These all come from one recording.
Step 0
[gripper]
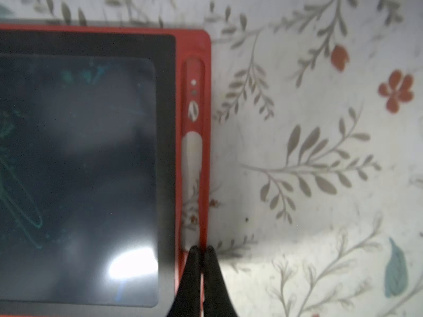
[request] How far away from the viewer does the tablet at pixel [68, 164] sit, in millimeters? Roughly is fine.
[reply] The estimated depth of the tablet at pixel [68, 164] from the camera is 82 mm.
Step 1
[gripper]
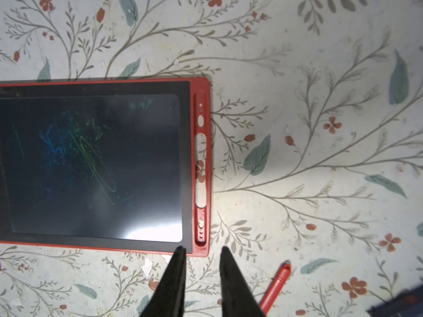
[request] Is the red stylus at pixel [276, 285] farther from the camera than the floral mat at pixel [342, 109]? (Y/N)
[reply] Y.
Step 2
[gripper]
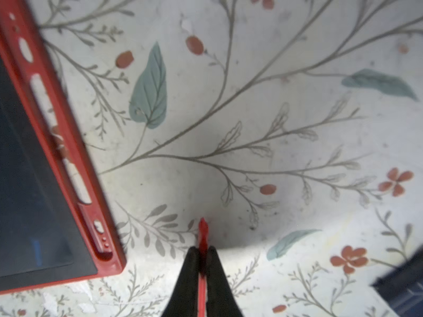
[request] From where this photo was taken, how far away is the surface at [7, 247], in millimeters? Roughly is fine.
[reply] The distance between the lens and the surface at [7, 247] is 97 mm.
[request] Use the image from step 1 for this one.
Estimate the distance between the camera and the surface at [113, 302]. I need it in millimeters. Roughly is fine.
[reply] The camera is separated from the surface at [113, 302] by 180 mm.
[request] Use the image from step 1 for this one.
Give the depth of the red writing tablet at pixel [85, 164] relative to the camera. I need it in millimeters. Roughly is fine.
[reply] Seen from the camera, the red writing tablet at pixel [85, 164] lies at a depth of 157 mm.
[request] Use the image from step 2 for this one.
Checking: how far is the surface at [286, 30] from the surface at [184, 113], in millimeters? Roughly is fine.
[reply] Straight-line distance, the surface at [286, 30] to the surface at [184, 113]: 53 mm.
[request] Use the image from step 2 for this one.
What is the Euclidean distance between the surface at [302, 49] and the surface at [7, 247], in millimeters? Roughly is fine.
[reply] The direct distance between the surface at [302, 49] and the surface at [7, 247] works out to 180 mm.
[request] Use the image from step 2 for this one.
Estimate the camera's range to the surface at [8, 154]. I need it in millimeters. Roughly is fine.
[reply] The camera is separated from the surface at [8, 154] by 82 mm.
